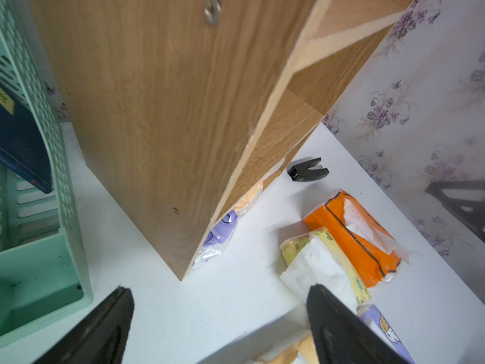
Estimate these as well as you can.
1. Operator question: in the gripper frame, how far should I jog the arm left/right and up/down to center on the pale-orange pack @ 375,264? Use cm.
right by 26.3 / down by 19.0
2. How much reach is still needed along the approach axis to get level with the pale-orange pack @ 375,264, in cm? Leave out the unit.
18.6
